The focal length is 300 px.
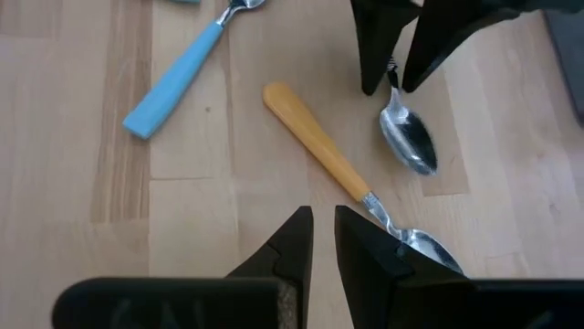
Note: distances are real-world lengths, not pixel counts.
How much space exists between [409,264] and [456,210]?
19.3cm

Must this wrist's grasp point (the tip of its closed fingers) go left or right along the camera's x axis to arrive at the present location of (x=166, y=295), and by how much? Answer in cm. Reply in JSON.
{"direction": "left", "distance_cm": 2.6}

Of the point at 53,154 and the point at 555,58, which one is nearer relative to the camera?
the point at 53,154

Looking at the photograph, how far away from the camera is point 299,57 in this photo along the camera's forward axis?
0.21 meters

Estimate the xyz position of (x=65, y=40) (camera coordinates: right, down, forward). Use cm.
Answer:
(-12.7, -6.9, 16.2)

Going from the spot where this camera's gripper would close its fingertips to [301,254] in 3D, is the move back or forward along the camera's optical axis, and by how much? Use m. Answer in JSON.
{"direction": "back", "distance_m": 0.041}

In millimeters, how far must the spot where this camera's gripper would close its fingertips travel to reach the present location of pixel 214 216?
81

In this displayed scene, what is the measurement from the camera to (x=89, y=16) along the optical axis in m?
0.17

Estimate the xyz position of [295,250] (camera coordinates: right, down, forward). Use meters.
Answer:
(0.000, 0.020, 0.070)

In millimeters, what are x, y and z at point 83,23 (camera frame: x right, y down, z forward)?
(-120, -81, 167)

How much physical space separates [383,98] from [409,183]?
68 mm

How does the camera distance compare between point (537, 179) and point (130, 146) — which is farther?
point (537, 179)

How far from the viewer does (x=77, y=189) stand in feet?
0.48

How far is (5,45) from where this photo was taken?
15.2 cm

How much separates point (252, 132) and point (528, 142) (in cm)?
26.4

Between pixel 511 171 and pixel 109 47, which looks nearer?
pixel 109 47

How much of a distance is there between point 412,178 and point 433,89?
0.09 metres

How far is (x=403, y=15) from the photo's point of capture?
6.76 inches

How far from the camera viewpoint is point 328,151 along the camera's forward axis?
0.19 m

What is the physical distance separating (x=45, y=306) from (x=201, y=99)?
0.13 m

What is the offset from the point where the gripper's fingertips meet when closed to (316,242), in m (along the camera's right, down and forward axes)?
(0.003, 0.029, 0.074)

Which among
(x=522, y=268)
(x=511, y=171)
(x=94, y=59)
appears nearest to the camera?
(x=94, y=59)

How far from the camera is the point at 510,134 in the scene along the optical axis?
0.27 m

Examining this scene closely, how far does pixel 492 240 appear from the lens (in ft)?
0.76

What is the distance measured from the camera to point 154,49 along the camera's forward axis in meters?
0.18

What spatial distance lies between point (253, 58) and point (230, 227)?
112mm

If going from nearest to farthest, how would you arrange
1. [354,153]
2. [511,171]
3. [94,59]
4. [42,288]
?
[42,288] < [94,59] < [354,153] < [511,171]
